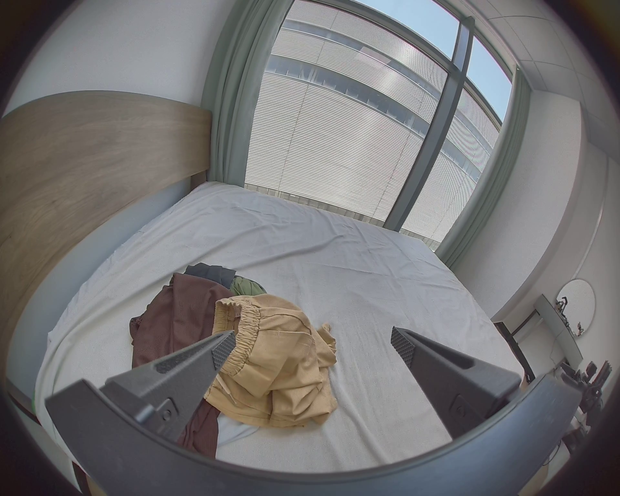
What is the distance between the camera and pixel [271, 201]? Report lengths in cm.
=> 104.3
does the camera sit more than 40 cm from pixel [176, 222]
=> yes
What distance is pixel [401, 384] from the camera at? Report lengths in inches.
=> 13.0
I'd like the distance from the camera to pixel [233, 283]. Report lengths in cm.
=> 39.4
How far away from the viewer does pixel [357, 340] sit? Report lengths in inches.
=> 16.6
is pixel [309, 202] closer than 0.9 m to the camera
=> no
